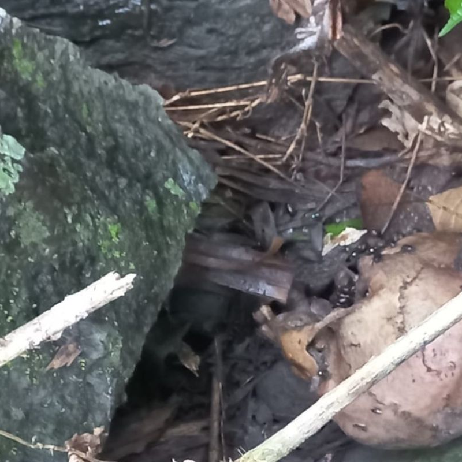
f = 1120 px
Less than 500mm from the camera: is that where the thin wooden stick at (404, 182) is? (Y/N)
N
Distance from camera to the decaying wood piece at (394, 79): does it exceed 470mm? (Y/N)
Y
What's the range from the camera to point (280, 53)?
approx. 951mm
